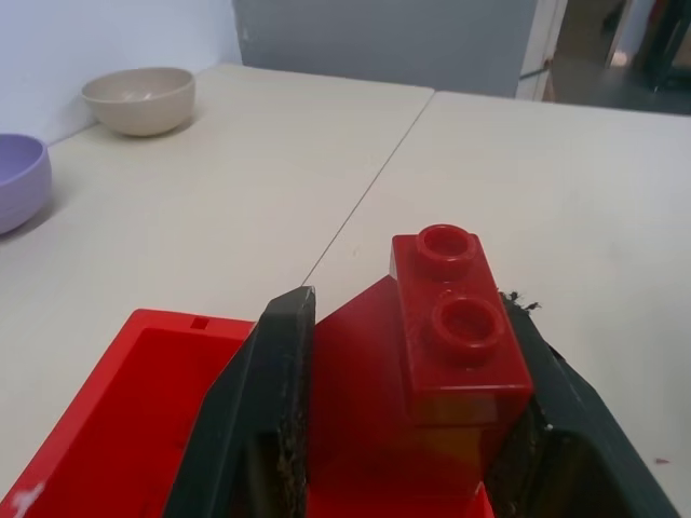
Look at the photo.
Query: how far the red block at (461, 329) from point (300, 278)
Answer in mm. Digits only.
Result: 284
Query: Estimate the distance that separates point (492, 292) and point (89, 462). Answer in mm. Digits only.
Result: 173
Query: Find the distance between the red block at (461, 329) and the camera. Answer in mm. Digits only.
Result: 67
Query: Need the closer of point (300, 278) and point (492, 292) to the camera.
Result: point (492, 292)
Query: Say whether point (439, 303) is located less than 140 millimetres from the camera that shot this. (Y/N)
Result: Y
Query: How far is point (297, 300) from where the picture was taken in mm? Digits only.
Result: 85
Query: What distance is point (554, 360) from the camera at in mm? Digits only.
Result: 69
